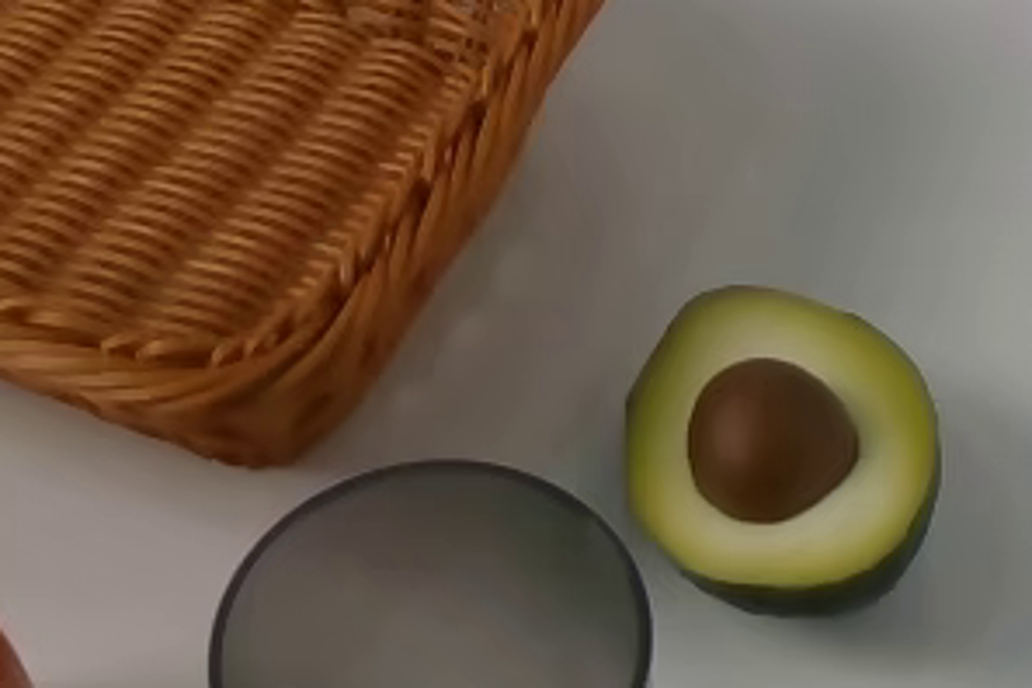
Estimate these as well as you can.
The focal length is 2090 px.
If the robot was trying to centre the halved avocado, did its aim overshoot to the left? Yes.
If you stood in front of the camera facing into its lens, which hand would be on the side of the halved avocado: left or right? Left.
